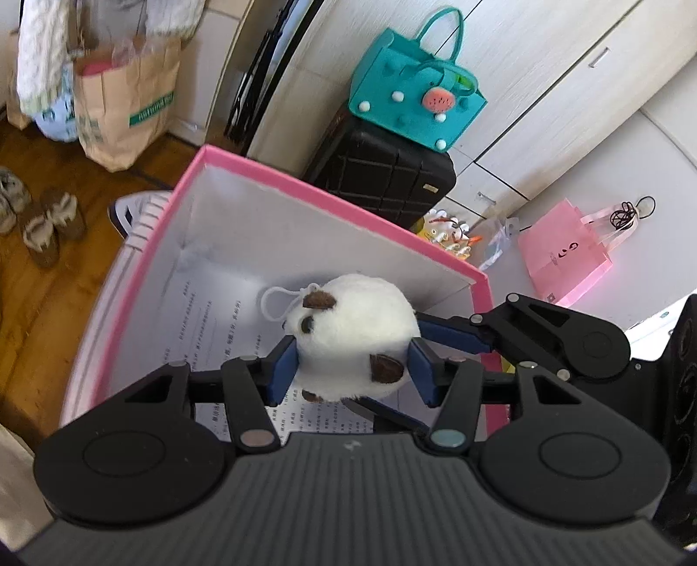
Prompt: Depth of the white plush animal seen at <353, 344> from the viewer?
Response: 14.6 centimeters

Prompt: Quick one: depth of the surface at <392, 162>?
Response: 76.3 centimeters

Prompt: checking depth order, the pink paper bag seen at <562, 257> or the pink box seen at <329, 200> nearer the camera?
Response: the pink box

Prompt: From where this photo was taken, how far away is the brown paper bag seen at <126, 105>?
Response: 58.9 centimeters

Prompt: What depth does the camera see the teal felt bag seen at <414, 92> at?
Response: 64.2 centimeters

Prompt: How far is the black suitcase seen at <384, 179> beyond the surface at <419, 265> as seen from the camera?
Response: 58.9 centimeters

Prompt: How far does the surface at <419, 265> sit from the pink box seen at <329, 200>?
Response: 7.8 centimeters

